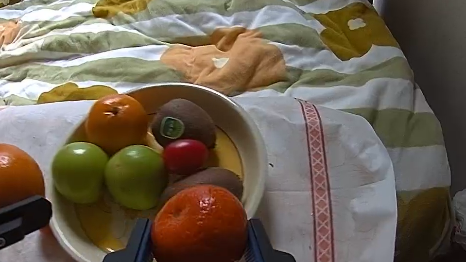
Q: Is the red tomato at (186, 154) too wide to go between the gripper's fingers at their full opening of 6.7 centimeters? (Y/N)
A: N
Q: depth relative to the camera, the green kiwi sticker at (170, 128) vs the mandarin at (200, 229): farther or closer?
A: farther
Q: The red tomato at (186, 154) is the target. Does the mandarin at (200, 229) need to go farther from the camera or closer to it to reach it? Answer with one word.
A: farther
